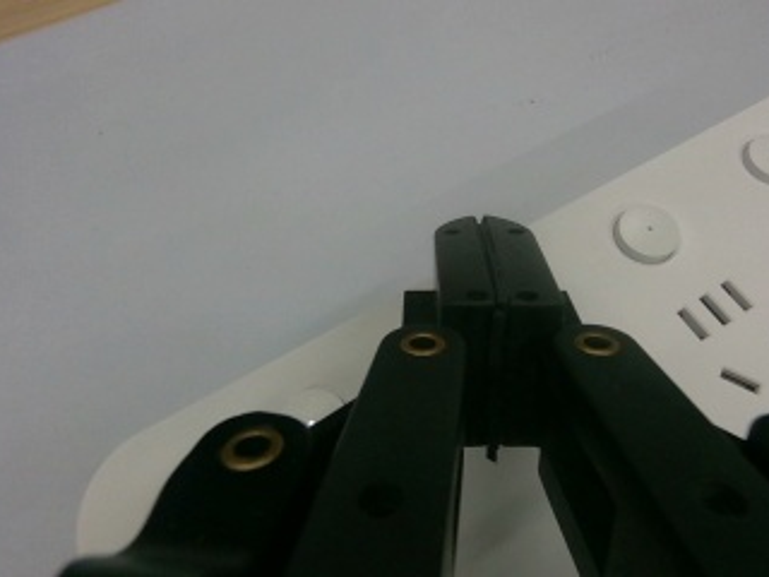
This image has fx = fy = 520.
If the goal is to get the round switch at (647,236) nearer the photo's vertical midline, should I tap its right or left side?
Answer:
right
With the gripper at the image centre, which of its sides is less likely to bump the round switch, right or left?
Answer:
left
